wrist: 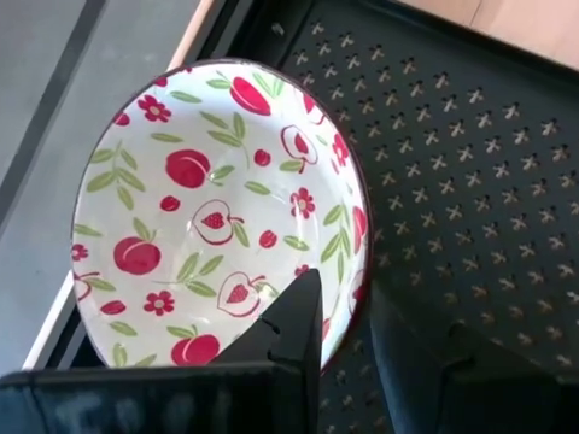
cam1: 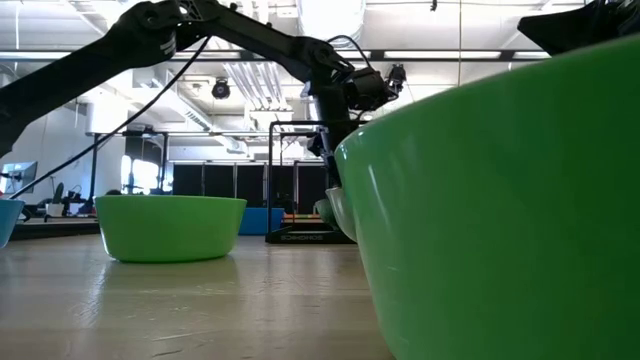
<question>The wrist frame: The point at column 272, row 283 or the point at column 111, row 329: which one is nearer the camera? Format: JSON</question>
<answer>{"answer": "point at column 111, row 329"}</answer>
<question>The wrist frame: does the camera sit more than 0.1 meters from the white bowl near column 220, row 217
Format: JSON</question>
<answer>{"answer": true}</answer>
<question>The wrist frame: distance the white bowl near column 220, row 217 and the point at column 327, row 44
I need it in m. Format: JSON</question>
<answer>{"answer_m": 0.094}</answer>
